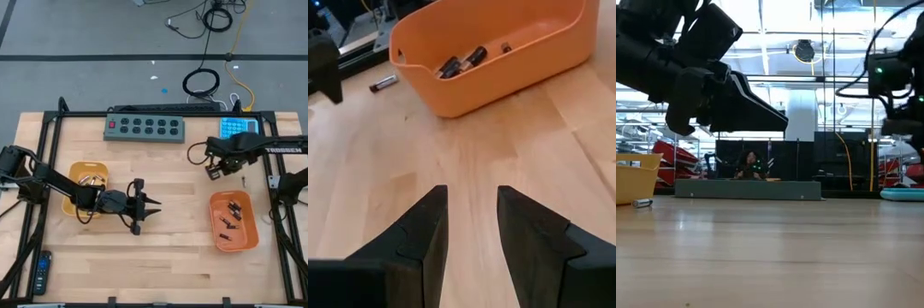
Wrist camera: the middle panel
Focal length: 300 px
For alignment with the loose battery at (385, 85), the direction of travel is left.
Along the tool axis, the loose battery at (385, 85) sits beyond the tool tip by 34 cm.
